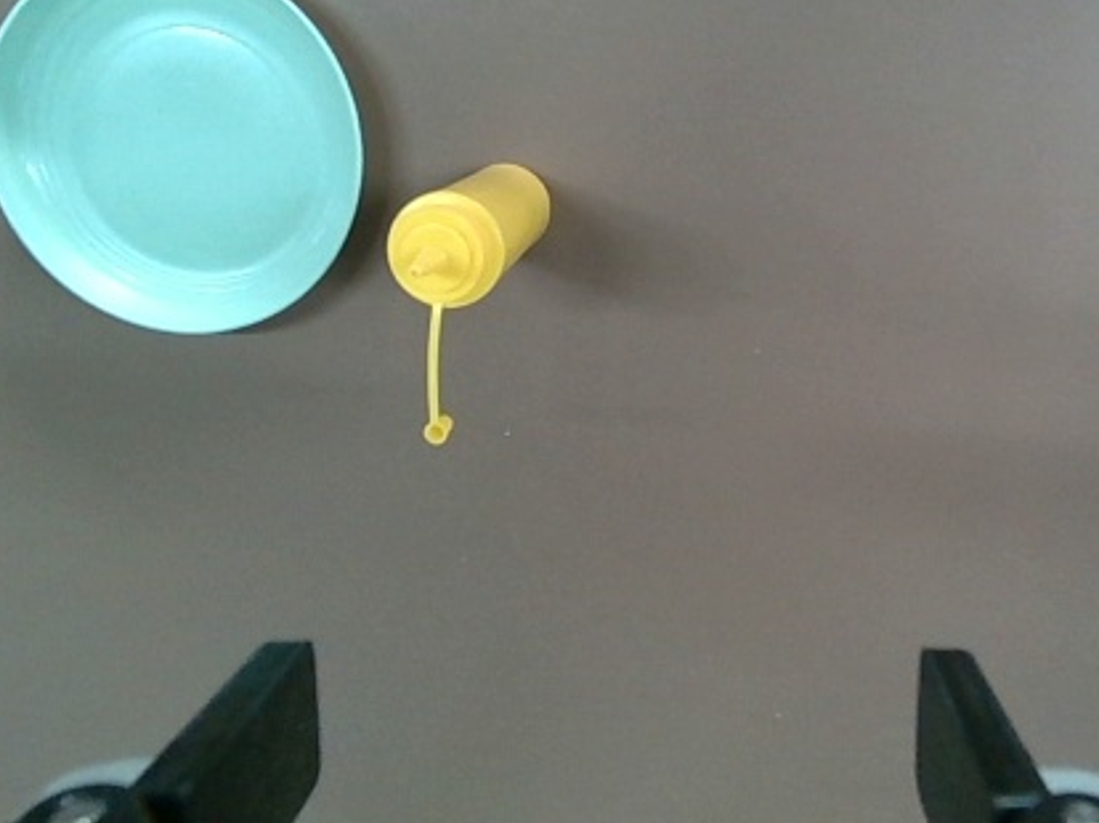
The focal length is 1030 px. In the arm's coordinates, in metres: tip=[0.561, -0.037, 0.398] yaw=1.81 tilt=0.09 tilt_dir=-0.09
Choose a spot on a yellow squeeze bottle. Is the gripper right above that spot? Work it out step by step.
Yellow squeeze bottle: at (465, 232)
Spot straight below the gripper: (689, 256)
Gap right in the picture ≈ -0.084 m
Gap up in the picture ≈ 0.036 m
Picture right, in the arm's axes = (cos(yaw), sin(yaw)) = (cos(1.81), sin(1.81)) = (-0.237, 0.972)
Picture up, in the arm's axes = (-sin(yaw), cos(yaw)) = (-0.972, -0.237)
Move = gap right · picture right + gap up · picture up = -0.084 · (-0.237, 0.972) + 0.036 · (-0.972, -0.237) = (-0.015, -0.090) m
Target = tip + move = (0.561, -0.037) + (-0.015, -0.090) = (0.546, -0.127) m
Length of the move = √((-0.015)² + (-0.090)²) = 0.091 m
Lined up (within 0.02 m)? 0.091 ≥ 0.02, so no
